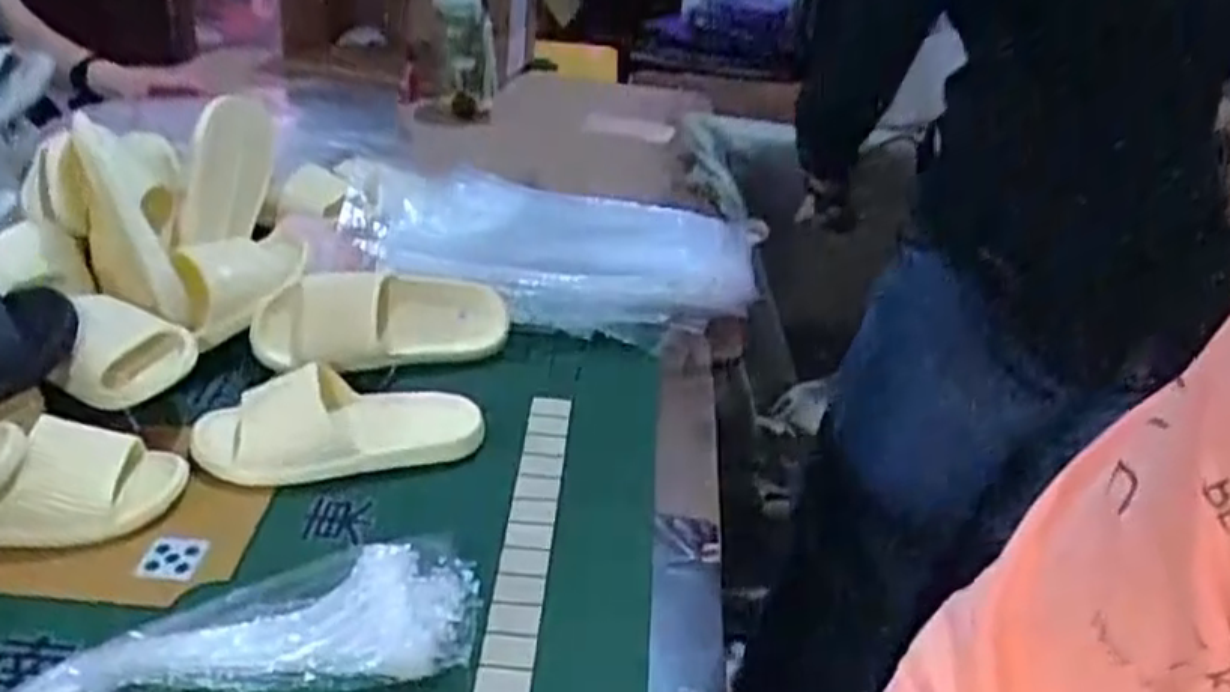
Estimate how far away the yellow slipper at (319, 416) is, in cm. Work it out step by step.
Edge pixels: (189, 453), (482, 410)
Real size across the view ≈ 27.0 cm
Apparent size = sqrt((482 - 189)^2 + (453 - 410)^2) = 296 px
Focal length ≈ 1000 px
Distance from the camera = focal length * real size / apparent size = 1000 * 27.0 / 296 = 91.2 cm
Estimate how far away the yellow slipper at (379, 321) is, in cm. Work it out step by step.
Edge pixels: (252, 321), (510, 322)
Real size across the view ≈ 27.2 cm
Apparent size = sqrt((510 - 252)^2 + (322 - 321)^2) = 258 px
Distance from the camera = focal length * real size / apparent size = 1000 * 27.2 / 258 = 105.4 cm
